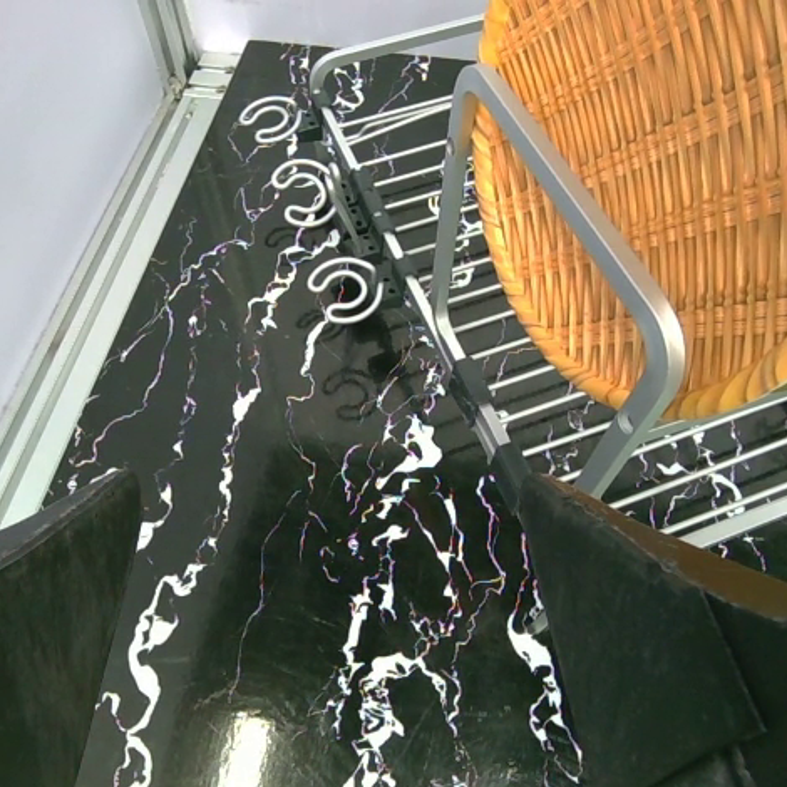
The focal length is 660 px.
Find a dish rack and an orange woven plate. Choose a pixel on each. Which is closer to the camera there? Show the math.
Dish rack: at (406, 213), depth ≈ 52.8 cm
Orange woven plate: at (715, 121), depth ≈ 16.7 cm
Compare the depths: 16.7 < 52.8
Answer: orange woven plate
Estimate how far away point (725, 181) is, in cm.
16.8
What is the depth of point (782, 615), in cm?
6.8
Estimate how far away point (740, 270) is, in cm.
17.0
